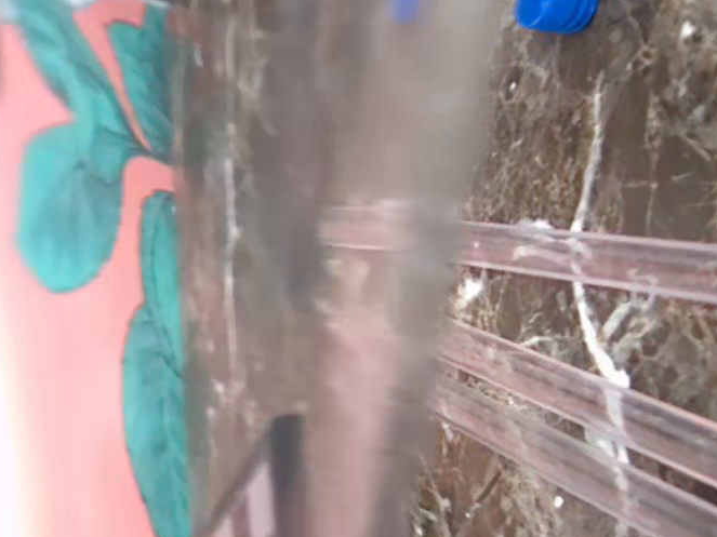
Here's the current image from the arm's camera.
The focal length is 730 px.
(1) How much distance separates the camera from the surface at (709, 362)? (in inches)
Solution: 8.8 inches
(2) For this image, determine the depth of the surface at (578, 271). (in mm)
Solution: 259 millimetres
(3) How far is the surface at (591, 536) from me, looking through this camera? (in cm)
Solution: 24.4 centimetres
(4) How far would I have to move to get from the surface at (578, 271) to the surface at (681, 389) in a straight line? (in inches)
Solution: 1.9 inches
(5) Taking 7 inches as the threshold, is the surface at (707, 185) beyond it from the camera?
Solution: Yes
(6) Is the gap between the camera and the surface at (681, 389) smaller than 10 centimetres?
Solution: No
